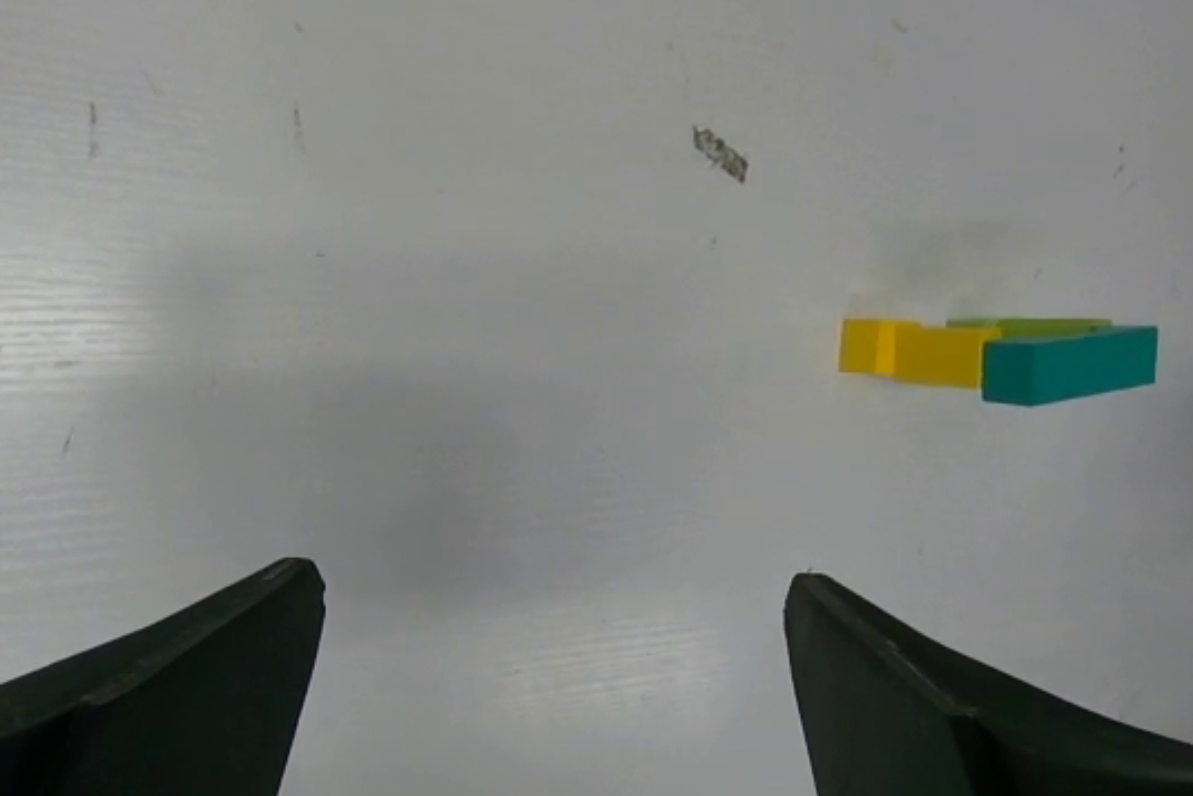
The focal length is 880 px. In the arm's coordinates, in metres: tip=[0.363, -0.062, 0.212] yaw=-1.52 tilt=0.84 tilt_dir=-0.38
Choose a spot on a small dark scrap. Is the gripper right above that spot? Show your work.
Small dark scrap: at (725, 157)
Going straight down, the gripper lands at: (344, 464)
Gap right in the image ~ 0.164 m
Gap up in the image ~ 0.127 m
Image right, in the arm's axes = (cos(yaw), sin(yaw)) = (cos(-1.52), sin(-1.52)) = (0.051, -0.999)
Image up, in the arm's axes = (-sin(yaw), cos(yaw)) = (0.999, 0.051)
Move = gap right * image right + gap up * image up = 0.164 * (0.051, -0.999) + 0.127 * (0.999, 0.051) = (0.135, -0.157) m
New position = tip + move = (0.363, -0.062) + (0.135, -0.157) = (0.498, -0.219) m
Length of the move = sqrt(0.135**2 + (-0.157)**2) = 0.207 m
Lined up (within 0.02 m)? 0.207 >= 0.02, so no
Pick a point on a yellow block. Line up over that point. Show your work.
Yellow block: at (933, 355)
Going straight down, the gripper lands at: (344, 464)
Gap right in the image ~ 0.244 m
Gap up in the image ~ 0.042 m
Image right, in the arm's axes = (cos(yaw), sin(yaw)) = (cos(-1.52), sin(-1.52)) = (0.051, -0.999)
Image up, in the arm's axes = (-sin(yaw), cos(yaw)) = (0.999, 0.051)
Move = gap right * image right + gap up * image up = 0.244 * (0.051, -0.999) + 0.042 * (0.999, 0.051) = (0.054, -0.242) m
New position = tip + move = (0.363, -0.062) + (0.054, -0.242) = (0.417, -0.304) m
Length of the move = sqrt(0.054**2 + (-0.242)**2) = 0.248 m
Lined up before the move (within 0.02 m)? 0.248 >= 0.02, so no
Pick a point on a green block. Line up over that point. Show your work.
Green block: at (1022, 369)
Going straight down, the gripper lands at: (344, 464)
Gap right in the image ~ 0.243 m
Gap up in the image ~ 0.037 m
Image right, in the arm's axes = (cos(yaw), sin(yaw)) = (cos(-1.52), sin(-1.52)) = (0.051, -0.999)
Image up, in the arm's axes = (-sin(yaw), cos(yaw)) = (0.999, 0.051)
Move = gap right * image right + gap up * image up = 0.243 * (0.051, -0.999) + 0.037 * (0.999, 0.051) = (0.049, -0.241) m
New position = tip + move = (0.363, -0.062) + (0.049, -0.241) = (0.412, -0.303) m
Length of the move = sqrt(0.049**2 + (-0.241)**2) = 0.246 m
Lined up before the move (within 0.02 m)? 0.246 >= 0.02, so no
